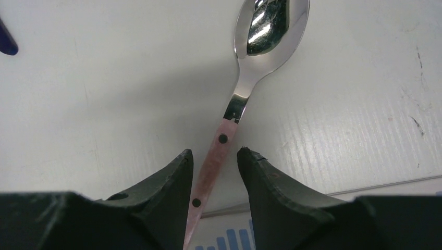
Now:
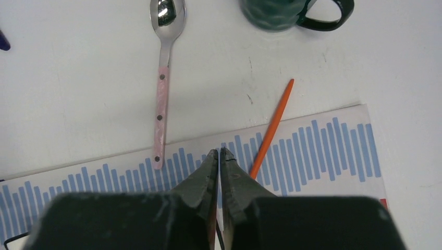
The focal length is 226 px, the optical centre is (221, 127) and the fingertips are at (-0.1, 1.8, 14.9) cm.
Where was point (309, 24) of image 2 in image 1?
out of view
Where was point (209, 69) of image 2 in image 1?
[336, 72]
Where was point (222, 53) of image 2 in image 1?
[362, 42]
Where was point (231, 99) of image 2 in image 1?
[379, 127]
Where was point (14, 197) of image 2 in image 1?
out of view
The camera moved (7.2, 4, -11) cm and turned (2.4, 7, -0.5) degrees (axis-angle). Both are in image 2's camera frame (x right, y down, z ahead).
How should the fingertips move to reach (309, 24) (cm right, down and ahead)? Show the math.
Match in image 1: out of view, so can't triangulate
Estimated depth ≈ 25.1 cm
Right of the camera ≈ 9.9 cm
Down from the camera ≈ -11.6 cm
Offset = (right, down, depth) - fingertips = (9.9, -11.6, 25.1) - (-0.1, 1.8, 14.9) = (10.0, -13.4, 10.2) cm
Would the fingertips close on that exact spot? no
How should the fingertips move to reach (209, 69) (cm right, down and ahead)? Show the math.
Match in image 1: (336, 72)
Lens distortion: small
Corrected for the turn = (336, 72) rotated by (-2.4, -7, 0.5) degrees = (303, 85)
Shift in x = 303 - 209 = 94 px
Pixels from centre = 303 - 221 = 82 px
Depth = (focal length · move right - pixels from centre · move ahead) / shift = (226 · 7.2 - 82 · (-11)) / 94 = (1627.2 - (-902)) / 94 = 2529.2 / 94 = 26.9 cm
Right of the camera = (x - centre x) · depth / focal length = (209 - 221) · 26.9 / 226 = -1.4 cm
Down from the camera = (y - centre y) · depth / focal length = (69 - 127) · 26.9 / 226 = -6.9 cm
Offset = (right, down, depth) - fingertips = (-1.4, -6.9, 26.9) - (-0.1, 1.8, 14.9) = (-1.3, -8.7, 12.0) cm
Would the fingertips close on that exact spot? no
